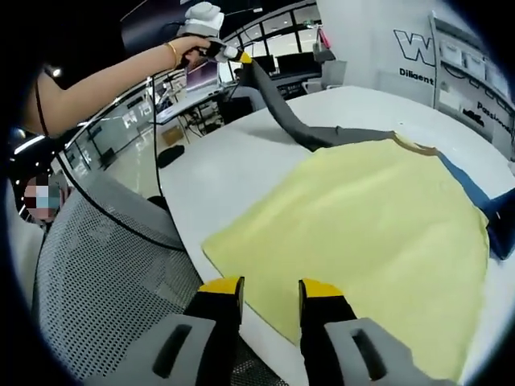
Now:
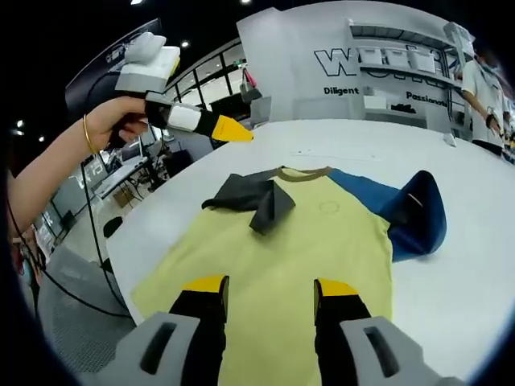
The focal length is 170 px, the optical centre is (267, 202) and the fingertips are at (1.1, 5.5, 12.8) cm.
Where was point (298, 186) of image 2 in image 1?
[412, 156]
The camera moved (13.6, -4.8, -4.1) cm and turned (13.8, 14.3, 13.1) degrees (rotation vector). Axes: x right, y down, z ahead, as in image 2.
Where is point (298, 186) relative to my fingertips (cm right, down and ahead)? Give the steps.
Match in image 1: (412, 156)
Lens distortion: too large to triangulate
Depth by eye ≈ 35.3 cm
Right of the camera = (x - centre x) × depth / focal length = (298 - 267) × 35.3 / 170 = 6.4 cm
Down from the camera = (y - centre y) × depth / focal length = (186 - 202) × 35.3 / 170 = -3.3 cm
Offset = (right, down, depth) - fingertips = (6.4, -3.3, 35.3) - (1.1, 5.5, 12.8) = (5.3, -8.8, 22.5) cm
Between the fingers? no
